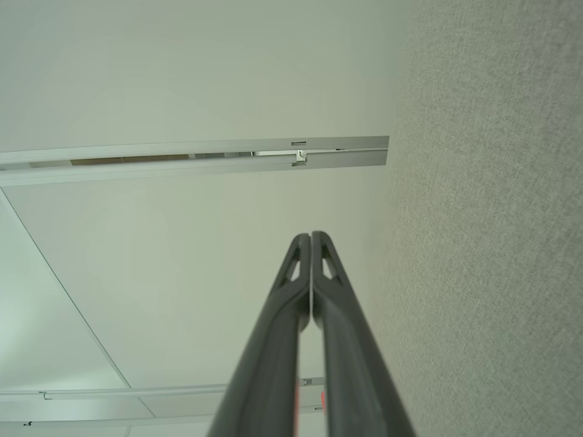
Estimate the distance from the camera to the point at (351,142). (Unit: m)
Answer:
~0.714 meters.
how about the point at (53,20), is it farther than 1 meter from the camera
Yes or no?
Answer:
No.
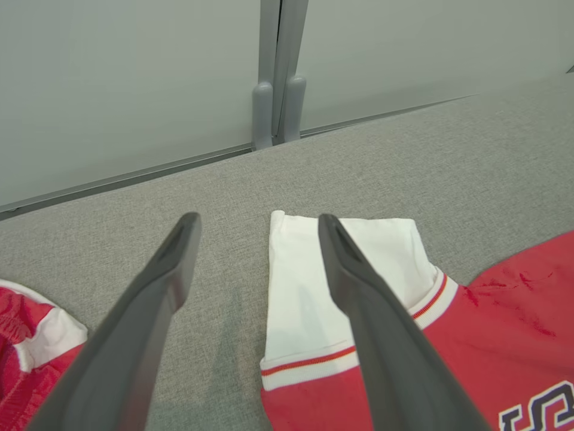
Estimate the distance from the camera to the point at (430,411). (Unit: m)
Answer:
~0.057 meters.
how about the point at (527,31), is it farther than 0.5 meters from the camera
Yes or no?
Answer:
Yes.
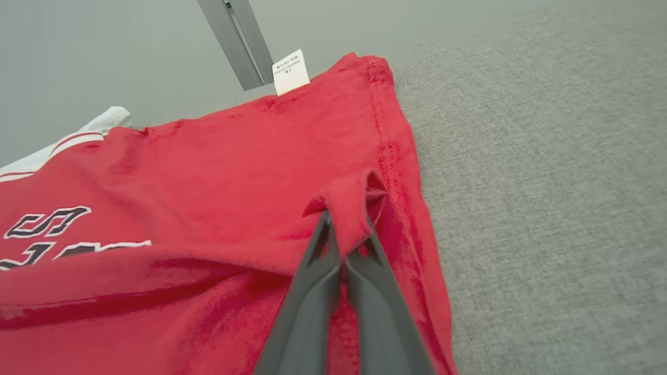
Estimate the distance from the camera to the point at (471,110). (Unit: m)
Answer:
~0.186 meters.
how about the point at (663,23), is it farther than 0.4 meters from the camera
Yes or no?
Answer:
No.
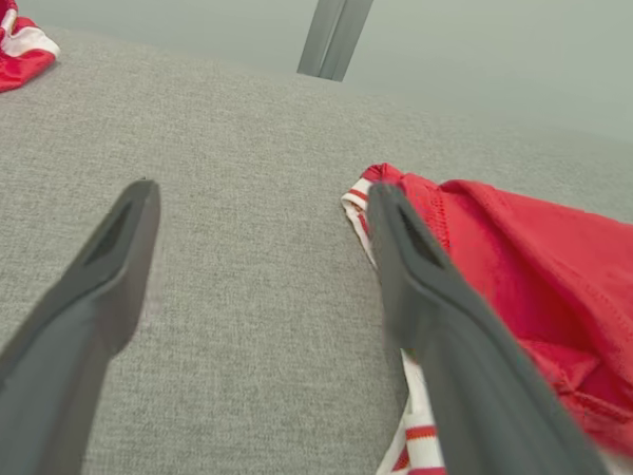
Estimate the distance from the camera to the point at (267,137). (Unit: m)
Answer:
~0.333 meters.
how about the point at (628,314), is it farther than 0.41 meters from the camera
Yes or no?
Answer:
No.
